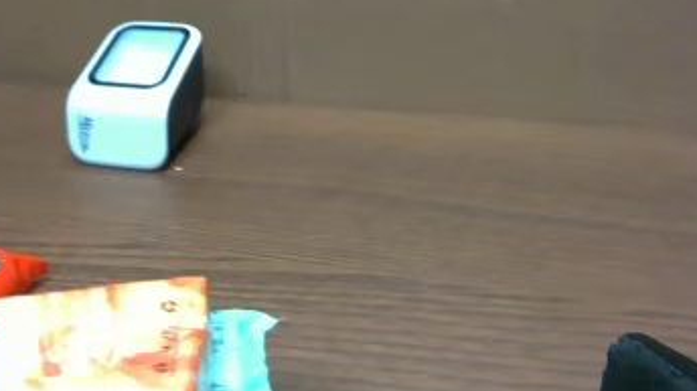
Q: If this photo were flipped horizontally, would the white barcode scanner appear on the right or left side of the gripper?
A: Right
Q: Suppose I mirror this picture across its horizontal axis. Would the white barcode scanner then appear on the left or right?
A: Left
